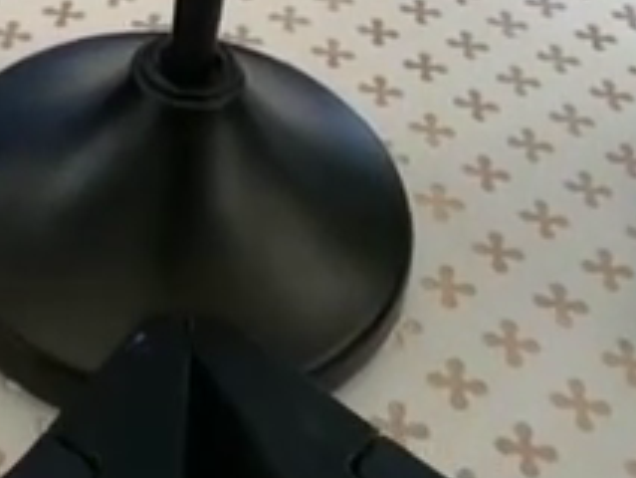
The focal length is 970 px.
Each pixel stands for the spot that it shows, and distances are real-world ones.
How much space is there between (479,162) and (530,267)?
2.2cm

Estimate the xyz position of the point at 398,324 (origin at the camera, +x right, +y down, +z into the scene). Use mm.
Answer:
(10, 12, 142)

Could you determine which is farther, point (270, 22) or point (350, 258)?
point (270, 22)

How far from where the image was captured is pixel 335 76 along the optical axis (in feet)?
0.575

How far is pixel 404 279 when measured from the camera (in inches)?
5.42

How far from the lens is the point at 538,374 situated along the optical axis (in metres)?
0.143

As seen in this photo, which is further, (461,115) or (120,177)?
(461,115)

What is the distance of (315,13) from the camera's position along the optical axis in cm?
18.6

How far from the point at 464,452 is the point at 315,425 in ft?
0.188

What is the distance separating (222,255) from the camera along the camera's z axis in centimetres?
12.2

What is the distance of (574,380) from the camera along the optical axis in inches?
5.68

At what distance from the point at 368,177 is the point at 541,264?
0.033 meters

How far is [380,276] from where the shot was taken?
133mm

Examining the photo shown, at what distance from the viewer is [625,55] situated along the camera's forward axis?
198 millimetres

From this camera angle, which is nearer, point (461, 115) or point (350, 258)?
point (350, 258)

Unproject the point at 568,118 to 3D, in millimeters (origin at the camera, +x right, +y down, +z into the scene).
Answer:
(42, -21, 182)

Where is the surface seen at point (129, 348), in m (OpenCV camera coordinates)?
(-0.018, 0.011, 0.094)

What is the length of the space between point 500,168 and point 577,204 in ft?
0.042

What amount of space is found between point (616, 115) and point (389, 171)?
5.8cm

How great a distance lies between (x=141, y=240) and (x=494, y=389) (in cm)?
5.2

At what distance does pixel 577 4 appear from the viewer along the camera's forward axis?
206 millimetres
